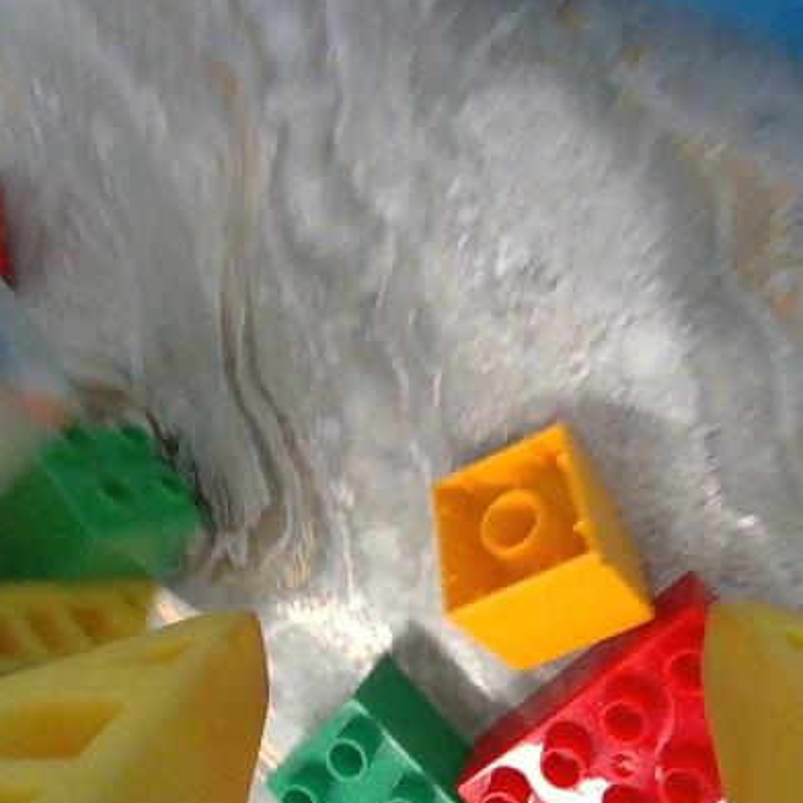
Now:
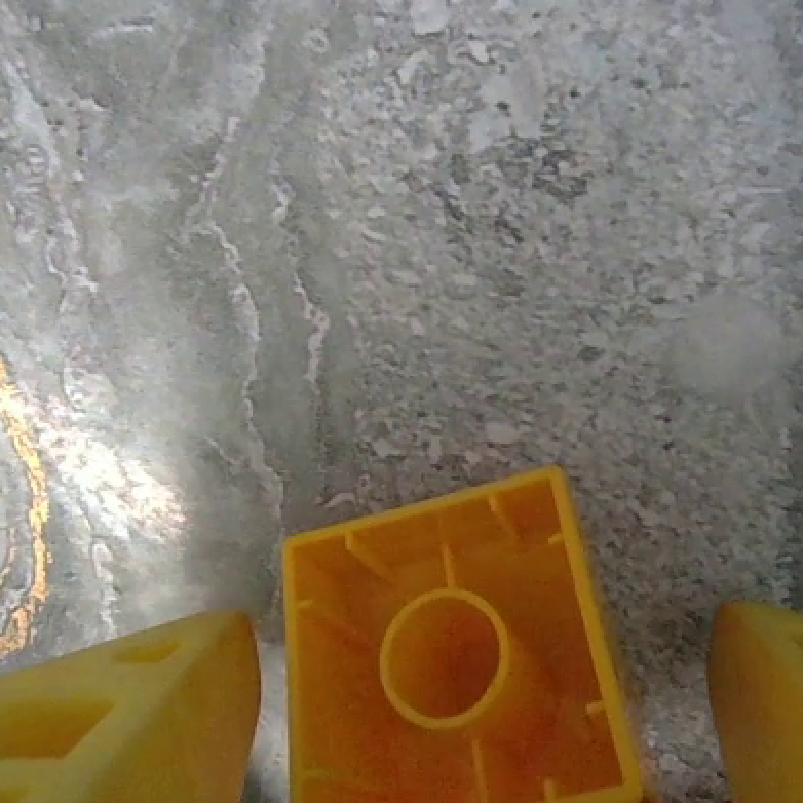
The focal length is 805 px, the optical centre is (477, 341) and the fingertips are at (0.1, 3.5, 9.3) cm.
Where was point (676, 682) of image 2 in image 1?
[665, 554]
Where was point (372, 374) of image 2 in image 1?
[467, 396]
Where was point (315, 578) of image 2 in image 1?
[448, 501]
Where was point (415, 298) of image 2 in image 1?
[483, 352]
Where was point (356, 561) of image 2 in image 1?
[468, 493]
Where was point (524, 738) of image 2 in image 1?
[551, 548]
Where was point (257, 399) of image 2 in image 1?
[411, 419]
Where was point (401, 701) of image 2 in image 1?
[491, 546]
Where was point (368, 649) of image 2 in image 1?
[476, 527]
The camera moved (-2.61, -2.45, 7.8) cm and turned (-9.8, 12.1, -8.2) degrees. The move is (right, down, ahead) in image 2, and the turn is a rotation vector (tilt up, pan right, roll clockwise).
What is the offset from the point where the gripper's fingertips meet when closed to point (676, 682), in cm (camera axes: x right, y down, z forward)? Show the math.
In image 1: (665, 554)
Lens distortion: small
Without the rotation = (665, 554) rotated by (9.8, -12.1, 8.2) degrees = (468, 420)
Disparity in y = 420 − 682 = -262 px
Pixels from centre = 420 − 341 = 79 px
Depth = (focal length × move down − pixels from centre × move ahead) / disparity = (805 × (-2.45) − 79 × 7.8) / (-262) = (-1972.25 − 616.2) / (-262) = -2588.45 / (-262) = 9.9 cm
Right of the camera = (x − centre x) × depth / focal length = (676 − 477) × 9.9 / 805 = 2.4 cm
Down from the camera = (y − centre y) × depth / focal length = (682 − 341) × 9.9 / 805 = 4.2 cm
Offset = (right, down, depth) − fingertips = (2.4, 4.2, 9.9) − (0.1, 3.5, 9.3) = (2.3, 0.7, 0.6) cm
Would the fingertips close on that exact spot? maybe
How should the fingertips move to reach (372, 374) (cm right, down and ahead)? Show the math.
In image 1: (467, 396)
Lens distortion: small
Without the rotation = (467, 396) rotated by (9.8, -12.1, 8.2) degrees = (296, 243)
Disparity in y = 243 − 374 = -131 px
Pixels from centre = 243 − 341 = -98 px
Depth = (focal length × move down − pixels from centre × move ahead) / disparity = (805 × (-2.45) − (-98) × 7.8) / (-131) = (-1972.25 − (-764.4)) / (-131) = -1207.85 / (-131) = 9.2 cm
Right of the camera = (x − centre x) × depth / focal length = (372 − 477) × 9.2 / 805 = -1.2 cm
Down from the camera = (y − centre y) × depth / focal length = (374 − 341) × 9.2 / 805 = 0.4 cm
Offset = (right, down, depth) − fingertips = (-1.2, 0.4, 9.2) − (0.1, 3.5, 9.3) = (-1.3, -3.1, -0.1) cm
Would the fingertips close on that exact spot? no
